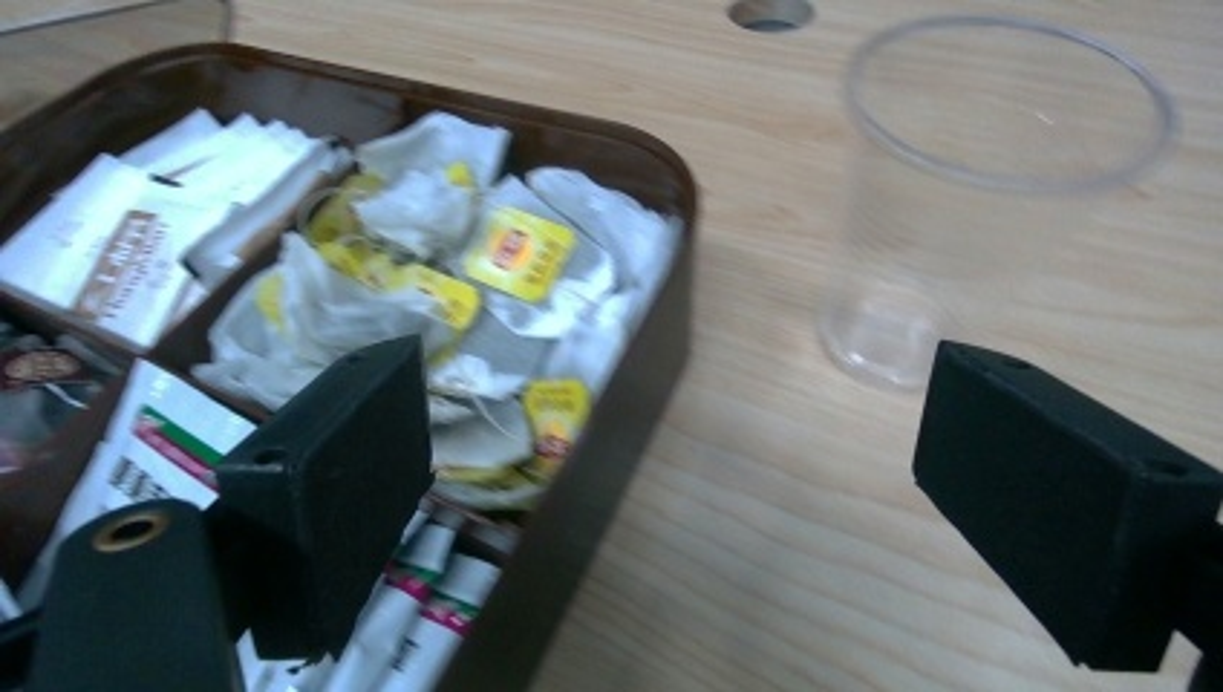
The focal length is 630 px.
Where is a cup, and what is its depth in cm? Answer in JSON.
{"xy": [1013, 119], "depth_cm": 16.4}
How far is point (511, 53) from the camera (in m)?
0.357
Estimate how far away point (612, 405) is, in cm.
14.9
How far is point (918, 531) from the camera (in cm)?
17.7
